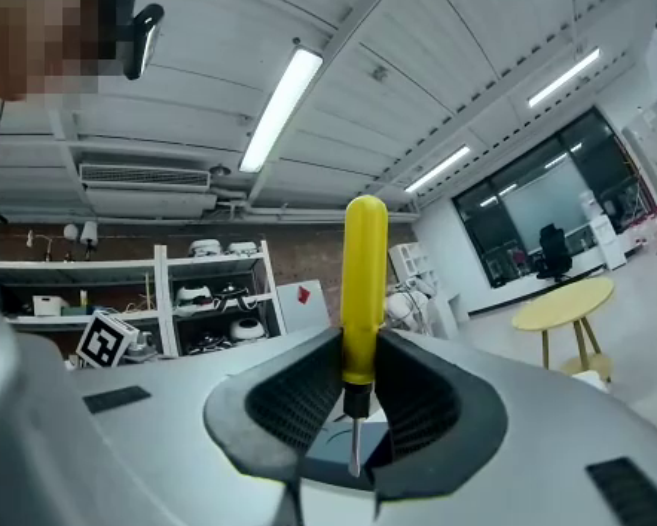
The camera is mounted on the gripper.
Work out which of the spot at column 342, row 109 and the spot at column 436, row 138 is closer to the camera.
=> the spot at column 342, row 109
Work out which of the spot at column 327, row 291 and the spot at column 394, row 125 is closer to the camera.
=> the spot at column 394, row 125
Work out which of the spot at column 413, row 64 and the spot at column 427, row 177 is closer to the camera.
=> the spot at column 413, row 64
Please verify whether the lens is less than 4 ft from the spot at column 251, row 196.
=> nope
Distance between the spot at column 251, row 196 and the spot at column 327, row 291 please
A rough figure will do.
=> 6 ft
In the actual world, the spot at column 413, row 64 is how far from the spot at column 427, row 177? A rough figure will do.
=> 6 ft
